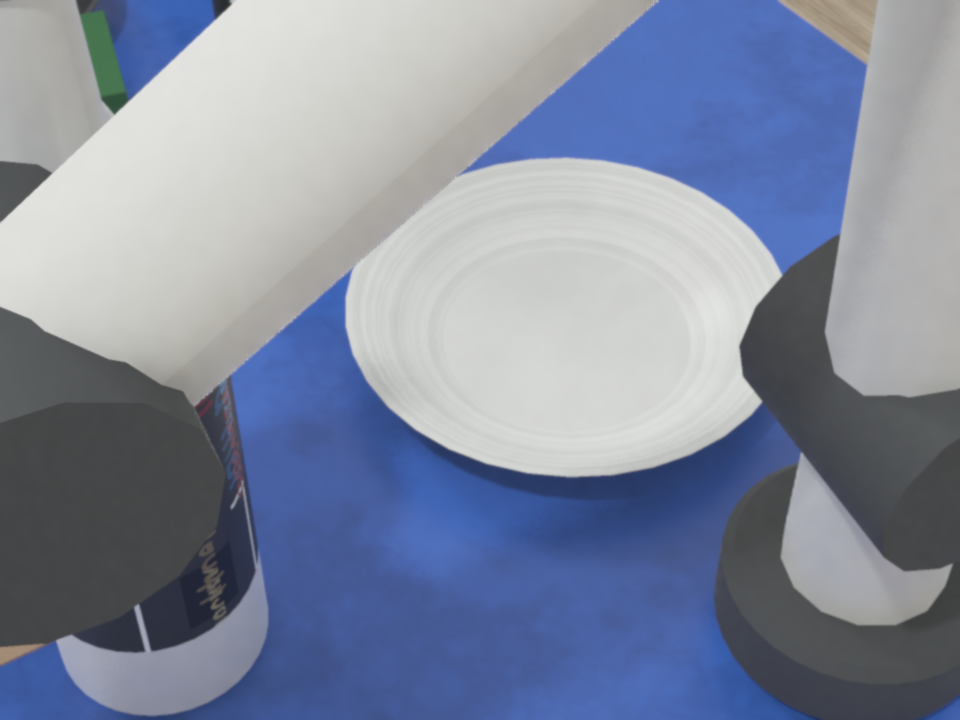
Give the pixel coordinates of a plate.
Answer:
(563, 317)

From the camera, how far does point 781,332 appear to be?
0.528m

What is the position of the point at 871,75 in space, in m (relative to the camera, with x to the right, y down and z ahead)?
(0.102, -0.074, 0.437)

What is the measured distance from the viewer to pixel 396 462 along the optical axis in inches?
26.45

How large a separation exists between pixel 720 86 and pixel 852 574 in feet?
1.133

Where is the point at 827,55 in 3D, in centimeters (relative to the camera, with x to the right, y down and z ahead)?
(17.6, -15.5, 85.4)

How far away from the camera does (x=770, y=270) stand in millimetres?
713

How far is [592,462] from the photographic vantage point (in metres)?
0.646

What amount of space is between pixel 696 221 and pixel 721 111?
0.345 ft

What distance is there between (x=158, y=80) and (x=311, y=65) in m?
0.042

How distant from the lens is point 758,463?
2.204 feet

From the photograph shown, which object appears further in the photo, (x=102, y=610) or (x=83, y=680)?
(x=83, y=680)

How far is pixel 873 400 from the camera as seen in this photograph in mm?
499

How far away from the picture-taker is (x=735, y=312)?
2.331ft

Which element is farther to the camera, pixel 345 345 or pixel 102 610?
pixel 345 345

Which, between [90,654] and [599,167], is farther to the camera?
[599,167]

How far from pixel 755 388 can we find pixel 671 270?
19.0 centimetres

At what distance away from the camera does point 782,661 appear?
57.8cm
